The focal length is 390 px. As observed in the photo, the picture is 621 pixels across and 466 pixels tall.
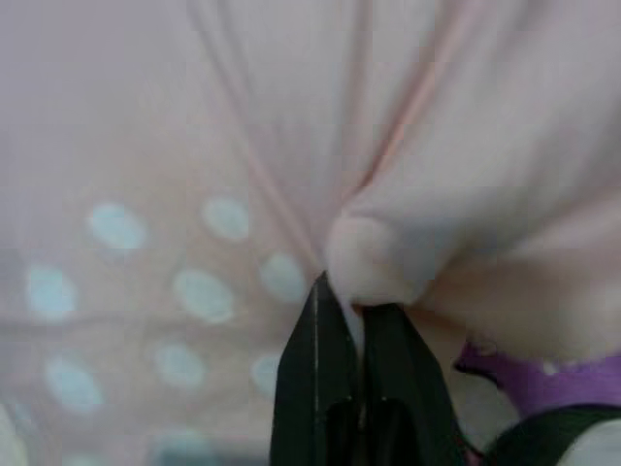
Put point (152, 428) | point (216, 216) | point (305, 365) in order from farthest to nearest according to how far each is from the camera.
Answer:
1. point (152, 428)
2. point (216, 216)
3. point (305, 365)

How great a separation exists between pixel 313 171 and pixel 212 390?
74 millimetres

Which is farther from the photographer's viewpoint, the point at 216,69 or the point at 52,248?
the point at 52,248

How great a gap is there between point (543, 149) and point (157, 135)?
0.085 metres

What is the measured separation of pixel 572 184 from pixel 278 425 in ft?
0.226

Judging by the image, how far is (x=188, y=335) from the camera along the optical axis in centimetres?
11.2

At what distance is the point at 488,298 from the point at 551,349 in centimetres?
2.6

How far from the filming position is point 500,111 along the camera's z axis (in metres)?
0.072

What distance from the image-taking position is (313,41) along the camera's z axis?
79 millimetres

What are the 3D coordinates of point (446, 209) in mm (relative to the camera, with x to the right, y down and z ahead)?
(26, -4, 74)

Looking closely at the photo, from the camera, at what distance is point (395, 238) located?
0.249 ft

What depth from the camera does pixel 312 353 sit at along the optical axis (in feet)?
0.237

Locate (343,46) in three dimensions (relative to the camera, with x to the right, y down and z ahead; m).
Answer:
(0.007, -0.037, 0.079)

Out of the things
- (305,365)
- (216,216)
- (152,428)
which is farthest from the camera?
(152,428)

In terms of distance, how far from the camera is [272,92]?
0.086m

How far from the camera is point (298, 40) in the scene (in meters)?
0.080

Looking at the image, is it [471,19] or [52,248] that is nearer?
[471,19]

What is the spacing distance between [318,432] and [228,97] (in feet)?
0.232

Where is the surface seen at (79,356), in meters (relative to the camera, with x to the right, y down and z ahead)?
(-0.071, 0.039, 0.120)

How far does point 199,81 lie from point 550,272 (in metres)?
0.090

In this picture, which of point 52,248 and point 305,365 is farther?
point 52,248

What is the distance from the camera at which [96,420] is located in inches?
4.97

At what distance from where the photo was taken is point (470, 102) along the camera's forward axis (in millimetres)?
74
